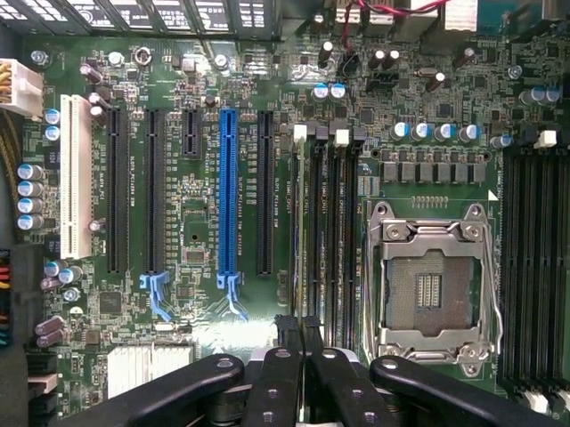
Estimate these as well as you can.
[INFO] measured depth of the ram @ (296, 231) (m): 0.198
[INFO] camera range to the point at (535, 140) (m): 0.187
[INFO] the point at (64, 110) camera range (m): 0.178
[INFO] the point at (84, 179) camera range (m): 0.188
[INFO] distance from camera to the point at (483, 170) (m): 0.199
[INFO] the point at (530, 218) to the ram @ (296, 231) straight line (m): 0.137
[INFO] the point at (84, 179) → the point at (269, 253) length (m): 0.108
[INFO] distance the point at (118, 383) to the point at (535, 140) (m): 0.262
